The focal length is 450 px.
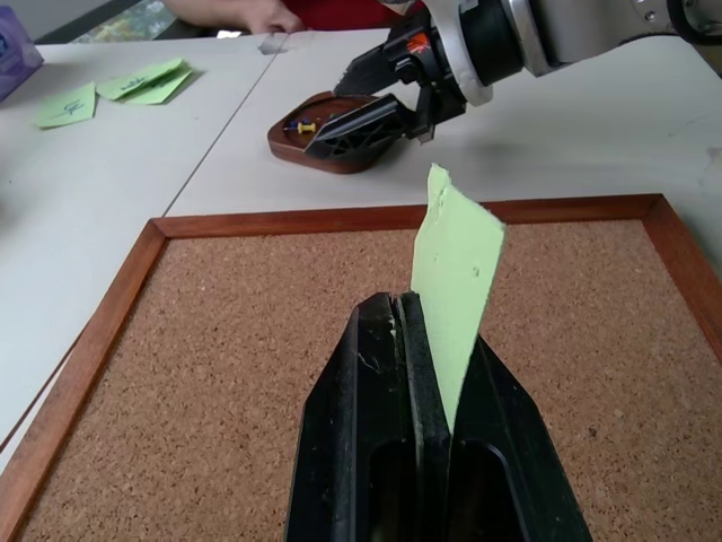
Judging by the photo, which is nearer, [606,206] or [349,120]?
[606,206]

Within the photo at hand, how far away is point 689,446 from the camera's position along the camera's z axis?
0.155 m

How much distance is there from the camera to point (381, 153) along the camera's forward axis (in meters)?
0.300

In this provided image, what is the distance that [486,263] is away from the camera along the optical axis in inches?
2.41

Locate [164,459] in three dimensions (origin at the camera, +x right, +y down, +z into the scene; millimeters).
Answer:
(-76, 72, 171)

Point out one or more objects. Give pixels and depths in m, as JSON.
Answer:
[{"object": "green note", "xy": [457, 259], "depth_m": 0.072}]

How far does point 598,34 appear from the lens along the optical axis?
203 millimetres

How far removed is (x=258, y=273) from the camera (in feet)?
0.774

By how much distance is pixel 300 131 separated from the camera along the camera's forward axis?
31.8 cm

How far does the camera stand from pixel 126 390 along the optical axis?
0.194m

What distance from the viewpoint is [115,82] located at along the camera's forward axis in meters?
0.456

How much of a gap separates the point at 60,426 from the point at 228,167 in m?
0.198

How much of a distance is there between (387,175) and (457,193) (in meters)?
0.212

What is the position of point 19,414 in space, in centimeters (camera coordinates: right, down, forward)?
(-14.7, 6.1, 18.9)

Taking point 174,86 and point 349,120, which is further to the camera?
point 174,86

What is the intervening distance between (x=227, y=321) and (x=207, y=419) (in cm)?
5.0

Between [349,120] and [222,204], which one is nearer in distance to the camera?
[349,120]

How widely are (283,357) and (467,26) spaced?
7.19 inches
